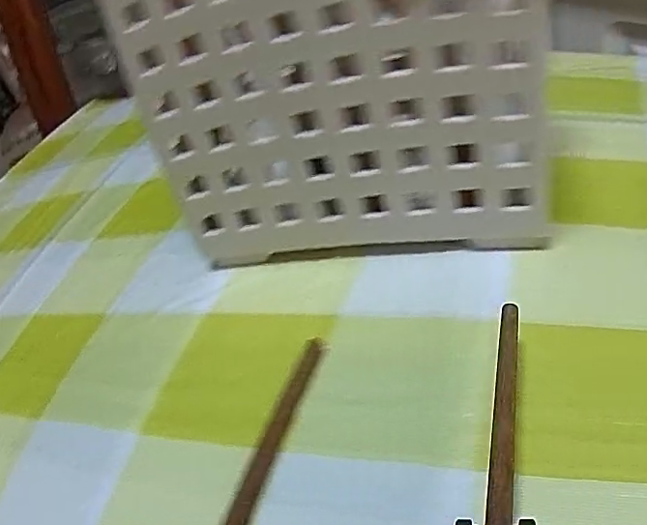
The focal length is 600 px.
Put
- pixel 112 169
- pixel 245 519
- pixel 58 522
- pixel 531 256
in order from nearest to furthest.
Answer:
pixel 245 519, pixel 58 522, pixel 531 256, pixel 112 169

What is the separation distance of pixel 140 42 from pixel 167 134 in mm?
38

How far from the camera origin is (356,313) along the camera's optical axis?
210mm

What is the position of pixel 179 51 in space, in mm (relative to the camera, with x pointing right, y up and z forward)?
(-53, 74, 196)

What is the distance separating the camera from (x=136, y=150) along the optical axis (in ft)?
1.38

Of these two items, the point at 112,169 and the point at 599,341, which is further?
the point at 112,169

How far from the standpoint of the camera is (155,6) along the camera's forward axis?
185mm

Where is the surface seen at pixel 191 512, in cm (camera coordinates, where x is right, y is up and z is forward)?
(-4.2, -7.0, 16.2)

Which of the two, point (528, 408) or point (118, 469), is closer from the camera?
point (528, 408)

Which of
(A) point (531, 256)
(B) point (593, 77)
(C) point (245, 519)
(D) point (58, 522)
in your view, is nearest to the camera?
(C) point (245, 519)

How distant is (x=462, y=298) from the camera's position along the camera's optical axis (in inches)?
7.95

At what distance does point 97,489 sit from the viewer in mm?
180

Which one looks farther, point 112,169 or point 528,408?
point 112,169

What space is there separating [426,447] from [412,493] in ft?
0.05

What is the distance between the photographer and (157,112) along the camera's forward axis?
21.3 centimetres

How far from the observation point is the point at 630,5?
465 mm

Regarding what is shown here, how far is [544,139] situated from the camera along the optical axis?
0.604ft

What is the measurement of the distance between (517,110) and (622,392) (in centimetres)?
9.4

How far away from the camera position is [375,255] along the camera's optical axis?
0.23 meters

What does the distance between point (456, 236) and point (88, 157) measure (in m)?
0.34

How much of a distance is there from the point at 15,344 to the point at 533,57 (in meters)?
0.26

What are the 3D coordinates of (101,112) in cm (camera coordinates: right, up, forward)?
(-22.4, 15.3, 55.2)

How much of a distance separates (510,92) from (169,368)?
15.0 cm
